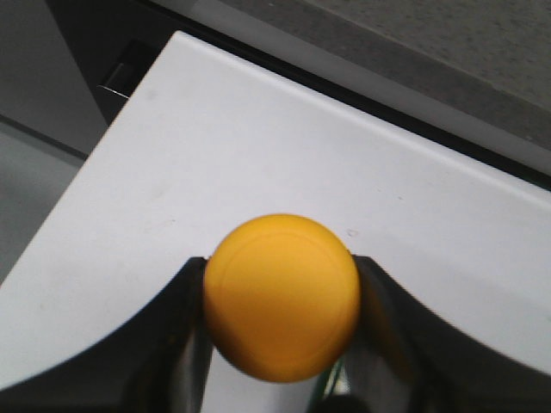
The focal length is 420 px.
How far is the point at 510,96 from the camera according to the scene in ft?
1.014

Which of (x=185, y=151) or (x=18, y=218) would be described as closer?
(x=185, y=151)

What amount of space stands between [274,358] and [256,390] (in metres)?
0.237

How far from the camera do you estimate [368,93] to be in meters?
0.385

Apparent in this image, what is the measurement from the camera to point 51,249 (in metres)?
0.324

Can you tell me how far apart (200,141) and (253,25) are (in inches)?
4.34

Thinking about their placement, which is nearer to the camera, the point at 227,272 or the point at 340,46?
the point at 227,272

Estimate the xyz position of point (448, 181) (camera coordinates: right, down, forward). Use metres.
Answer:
(0.156, -0.006, 0.384)

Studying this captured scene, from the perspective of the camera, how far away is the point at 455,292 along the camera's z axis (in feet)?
1.150

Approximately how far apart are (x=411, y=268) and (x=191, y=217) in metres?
0.186

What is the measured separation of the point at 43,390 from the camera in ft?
0.198

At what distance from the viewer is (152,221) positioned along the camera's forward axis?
0.339 m

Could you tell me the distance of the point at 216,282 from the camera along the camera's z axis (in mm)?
103

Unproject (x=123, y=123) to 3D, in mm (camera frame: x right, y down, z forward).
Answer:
(-132, -55, 366)

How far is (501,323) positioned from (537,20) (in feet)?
0.799

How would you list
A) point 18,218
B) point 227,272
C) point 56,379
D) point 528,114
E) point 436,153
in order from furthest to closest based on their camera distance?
point 18,218
point 436,153
point 528,114
point 227,272
point 56,379

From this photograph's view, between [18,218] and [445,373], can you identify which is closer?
[445,373]

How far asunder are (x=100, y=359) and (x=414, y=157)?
0.360 metres

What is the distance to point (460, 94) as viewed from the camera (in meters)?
0.331

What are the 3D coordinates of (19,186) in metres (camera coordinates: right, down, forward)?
(-0.667, -0.003, 1.106)

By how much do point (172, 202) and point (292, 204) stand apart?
0.326 feet

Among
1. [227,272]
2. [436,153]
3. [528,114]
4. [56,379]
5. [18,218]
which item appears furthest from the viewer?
[18,218]

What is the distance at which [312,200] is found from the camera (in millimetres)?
363
